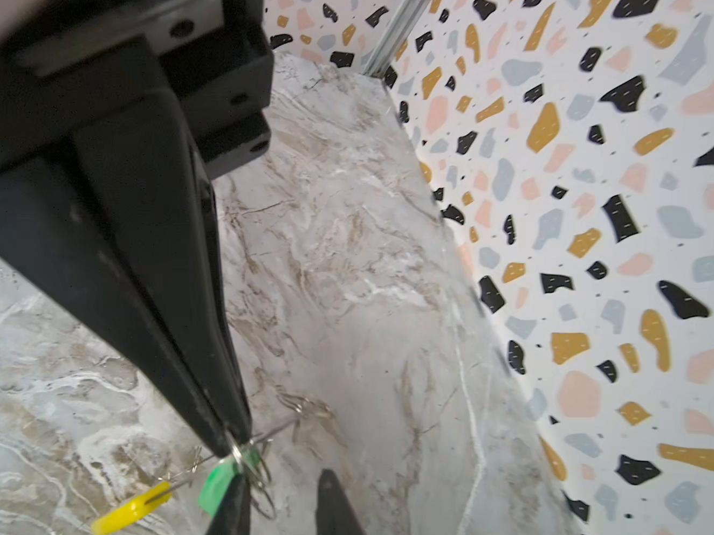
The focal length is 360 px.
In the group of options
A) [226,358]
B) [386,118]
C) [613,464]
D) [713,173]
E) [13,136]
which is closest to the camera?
[13,136]

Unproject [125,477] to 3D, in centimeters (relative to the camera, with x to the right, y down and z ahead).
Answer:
(-19.3, 16.5, 26.6)

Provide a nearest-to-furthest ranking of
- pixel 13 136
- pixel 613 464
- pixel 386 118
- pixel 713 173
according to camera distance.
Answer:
pixel 13 136, pixel 713 173, pixel 613 464, pixel 386 118

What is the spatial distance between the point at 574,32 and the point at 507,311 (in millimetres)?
377

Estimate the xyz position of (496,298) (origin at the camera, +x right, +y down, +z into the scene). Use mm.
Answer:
(222, 50, 660)

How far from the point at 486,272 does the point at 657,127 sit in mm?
262

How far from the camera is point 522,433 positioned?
0.556 m

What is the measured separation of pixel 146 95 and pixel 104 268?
0.033m

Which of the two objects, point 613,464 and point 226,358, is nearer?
point 226,358

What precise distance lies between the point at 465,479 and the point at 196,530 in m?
0.320

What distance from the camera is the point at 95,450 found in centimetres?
26.1

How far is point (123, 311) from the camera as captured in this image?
0.069 meters

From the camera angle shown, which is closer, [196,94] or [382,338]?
[196,94]

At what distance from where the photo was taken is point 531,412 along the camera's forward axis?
1.992ft

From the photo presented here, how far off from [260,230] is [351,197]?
0.598 feet

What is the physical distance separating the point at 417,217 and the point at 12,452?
1.981 feet

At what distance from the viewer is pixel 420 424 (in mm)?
462

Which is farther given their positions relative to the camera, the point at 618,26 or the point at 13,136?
the point at 618,26

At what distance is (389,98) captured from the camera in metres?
0.818

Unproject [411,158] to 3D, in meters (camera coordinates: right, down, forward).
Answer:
(0.096, -0.196, 0.744)

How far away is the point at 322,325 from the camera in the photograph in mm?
450

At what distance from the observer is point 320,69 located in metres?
0.724

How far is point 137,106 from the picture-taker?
0.063 metres
